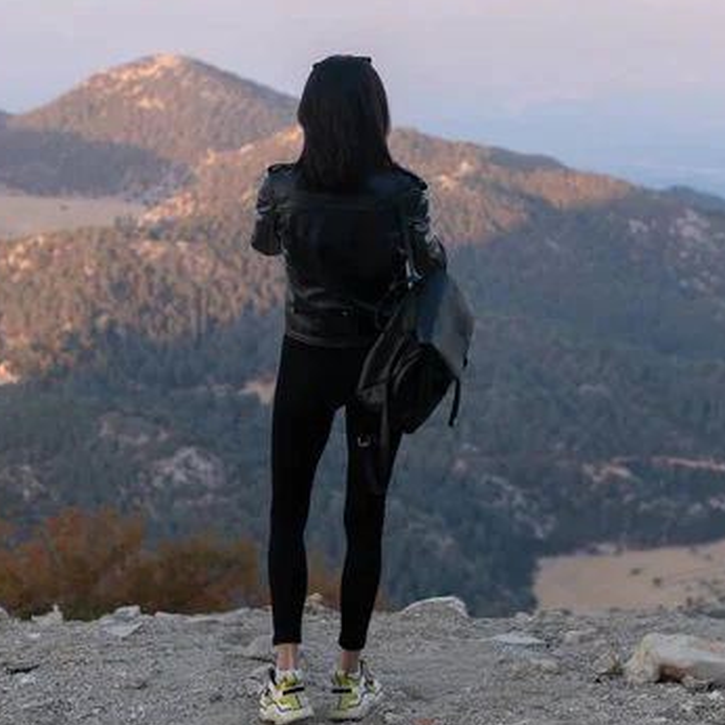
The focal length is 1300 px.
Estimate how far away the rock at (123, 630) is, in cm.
668.4
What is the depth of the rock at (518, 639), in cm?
665.6
